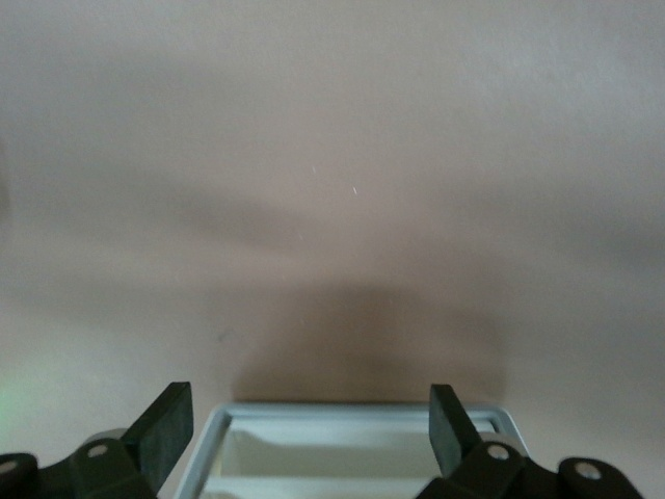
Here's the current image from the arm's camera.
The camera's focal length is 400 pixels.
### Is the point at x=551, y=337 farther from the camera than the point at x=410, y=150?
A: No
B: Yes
B

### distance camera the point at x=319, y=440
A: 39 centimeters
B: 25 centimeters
A

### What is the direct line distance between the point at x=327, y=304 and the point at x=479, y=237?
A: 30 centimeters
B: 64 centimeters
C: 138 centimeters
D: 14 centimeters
D

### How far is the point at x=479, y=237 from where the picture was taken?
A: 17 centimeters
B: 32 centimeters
B

